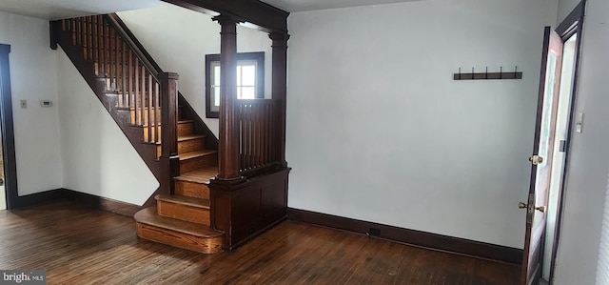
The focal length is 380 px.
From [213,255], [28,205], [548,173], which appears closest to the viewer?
[548,173]

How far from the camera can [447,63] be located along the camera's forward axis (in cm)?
353

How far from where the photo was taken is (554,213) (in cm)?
306

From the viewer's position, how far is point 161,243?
3.78 metres

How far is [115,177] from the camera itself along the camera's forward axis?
479 cm

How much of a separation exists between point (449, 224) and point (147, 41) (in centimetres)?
460

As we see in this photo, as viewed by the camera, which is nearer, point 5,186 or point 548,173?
point 548,173

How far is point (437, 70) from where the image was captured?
141 inches

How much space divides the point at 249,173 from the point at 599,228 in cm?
293

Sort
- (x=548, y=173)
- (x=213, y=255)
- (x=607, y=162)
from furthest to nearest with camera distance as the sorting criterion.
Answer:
(x=213, y=255), (x=548, y=173), (x=607, y=162)

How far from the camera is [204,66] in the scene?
4.93 meters

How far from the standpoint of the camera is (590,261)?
182 cm

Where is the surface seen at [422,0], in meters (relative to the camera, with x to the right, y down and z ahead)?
(1.12, -1.36, 3.59)

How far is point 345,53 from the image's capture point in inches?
157

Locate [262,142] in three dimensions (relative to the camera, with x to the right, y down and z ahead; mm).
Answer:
(-469, 0, 4152)

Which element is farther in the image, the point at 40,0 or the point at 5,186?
the point at 5,186

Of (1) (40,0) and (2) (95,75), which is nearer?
(1) (40,0)

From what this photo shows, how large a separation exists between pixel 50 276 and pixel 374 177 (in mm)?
3038

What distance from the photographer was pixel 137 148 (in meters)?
4.46

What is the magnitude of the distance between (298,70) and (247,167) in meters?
1.26

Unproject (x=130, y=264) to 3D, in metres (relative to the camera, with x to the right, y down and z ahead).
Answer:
(-1.52, 1.07, 3.29)

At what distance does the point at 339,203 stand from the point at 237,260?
4.44 ft

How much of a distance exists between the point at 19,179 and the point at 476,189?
18.2ft
